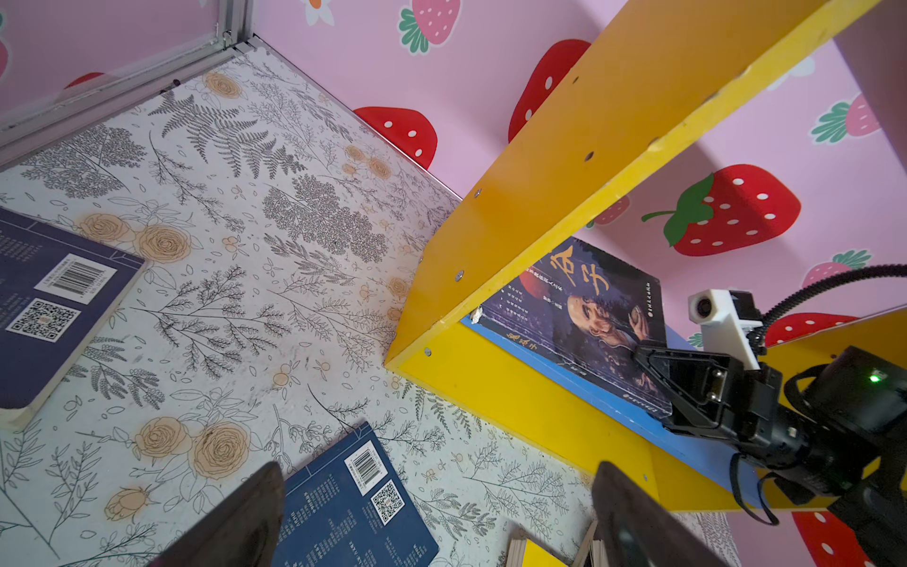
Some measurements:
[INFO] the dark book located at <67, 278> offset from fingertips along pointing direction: 15.9 centimetres
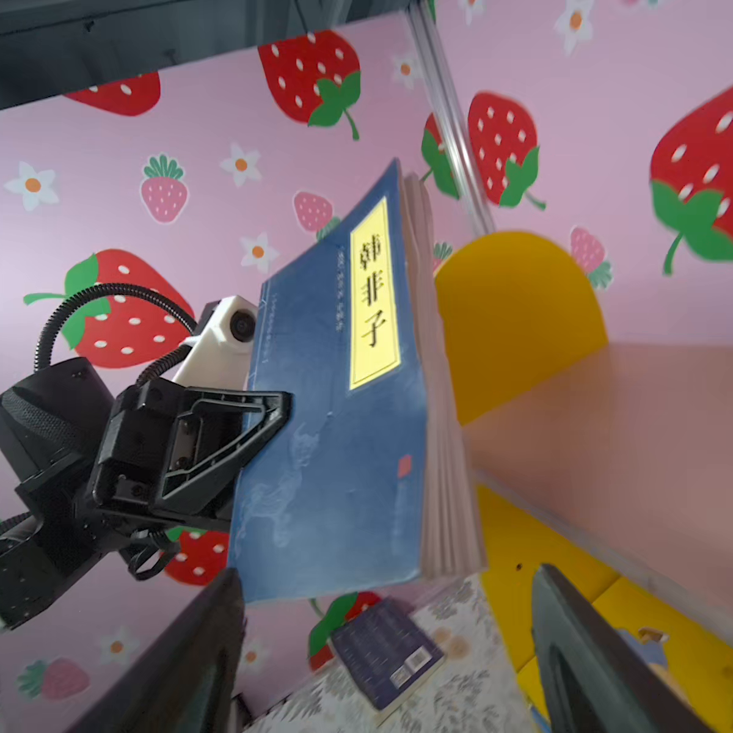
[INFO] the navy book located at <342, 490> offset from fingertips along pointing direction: 5.6 centimetres
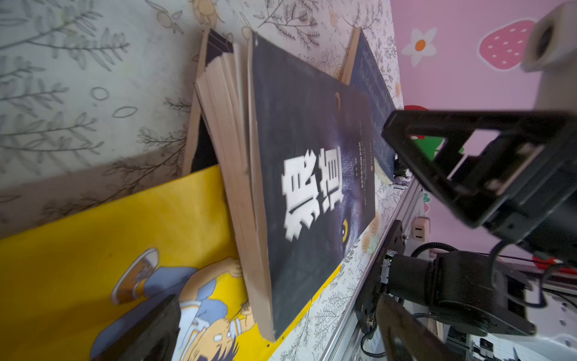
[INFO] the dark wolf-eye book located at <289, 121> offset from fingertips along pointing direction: 5.6 centimetres
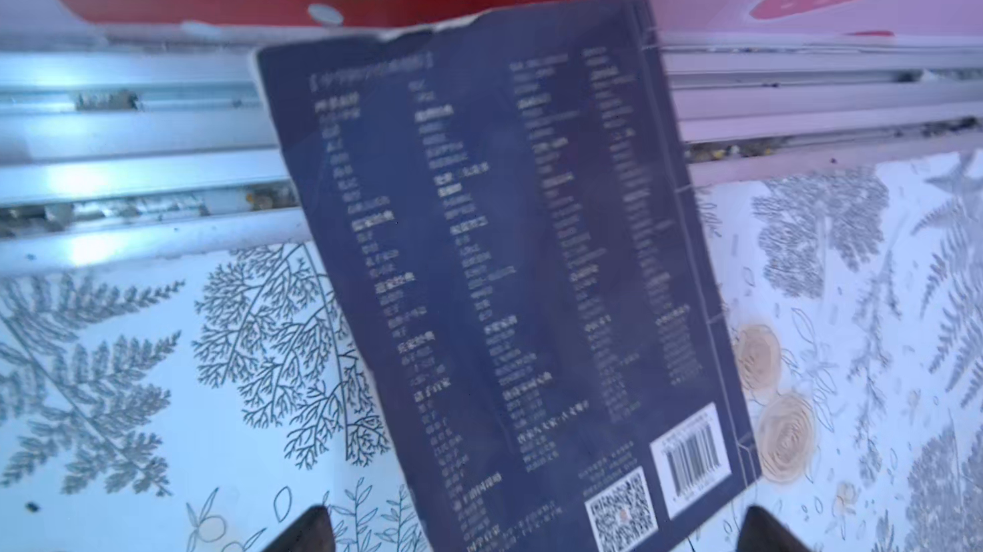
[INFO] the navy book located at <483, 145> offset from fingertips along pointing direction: 7.0 centimetres
